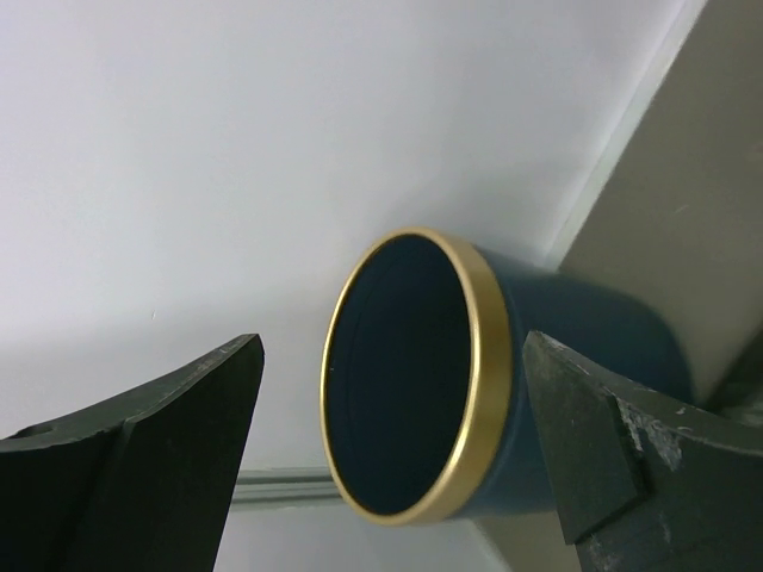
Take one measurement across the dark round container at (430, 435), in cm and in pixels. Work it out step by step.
True span ≈ 17.7 cm
Opposite edges: (456, 517), (541, 271)
Apparent span = √((541 - 456)² + (517 - 271)²) = 260 px
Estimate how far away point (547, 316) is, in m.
0.30
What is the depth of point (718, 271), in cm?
40.4
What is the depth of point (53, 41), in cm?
31.7
